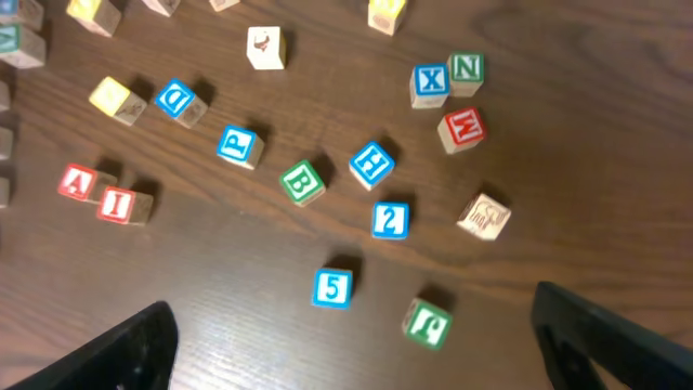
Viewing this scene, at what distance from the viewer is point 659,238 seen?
0.322 m

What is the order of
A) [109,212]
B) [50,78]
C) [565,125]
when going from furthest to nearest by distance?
[50,78] → [565,125] → [109,212]

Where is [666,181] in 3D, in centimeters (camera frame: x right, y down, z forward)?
(30.6, -1.1, 32.9)

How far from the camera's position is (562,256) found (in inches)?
12.73

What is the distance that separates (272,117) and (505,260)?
0.263 metres

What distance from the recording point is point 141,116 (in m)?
0.362

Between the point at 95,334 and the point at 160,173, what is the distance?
165 mm

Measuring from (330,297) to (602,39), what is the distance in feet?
1.214

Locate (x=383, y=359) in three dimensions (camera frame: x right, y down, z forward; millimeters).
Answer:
(37, 150, 317)

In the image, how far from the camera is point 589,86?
0.346 m

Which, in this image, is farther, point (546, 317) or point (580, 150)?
point (580, 150)

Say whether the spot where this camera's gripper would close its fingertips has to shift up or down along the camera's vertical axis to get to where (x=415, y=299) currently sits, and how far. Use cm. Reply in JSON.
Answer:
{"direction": "down", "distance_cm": 5.9}

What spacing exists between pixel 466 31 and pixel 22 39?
0.452m

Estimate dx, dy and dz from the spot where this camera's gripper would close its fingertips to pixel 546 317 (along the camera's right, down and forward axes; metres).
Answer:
(0.047, -0.006, -0.015)

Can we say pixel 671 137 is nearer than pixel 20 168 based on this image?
Yes

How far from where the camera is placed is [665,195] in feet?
1.074

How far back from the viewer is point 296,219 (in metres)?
0.339

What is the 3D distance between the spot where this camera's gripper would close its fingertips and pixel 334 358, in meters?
0.252

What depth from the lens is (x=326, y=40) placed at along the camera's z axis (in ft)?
1.196

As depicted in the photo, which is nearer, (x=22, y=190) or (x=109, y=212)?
(x=109, y=212)

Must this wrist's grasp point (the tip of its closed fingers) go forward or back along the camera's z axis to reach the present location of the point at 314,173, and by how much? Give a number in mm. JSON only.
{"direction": "forward", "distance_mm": 219}

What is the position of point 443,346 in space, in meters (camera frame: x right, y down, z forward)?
(0.090, 0.138, 0.316)

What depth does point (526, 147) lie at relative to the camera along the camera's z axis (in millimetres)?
339

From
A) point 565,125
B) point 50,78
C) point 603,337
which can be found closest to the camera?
point 603,337

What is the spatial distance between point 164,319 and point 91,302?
1.086ft

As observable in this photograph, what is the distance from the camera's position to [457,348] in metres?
0.315

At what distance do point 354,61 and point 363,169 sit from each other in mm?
124
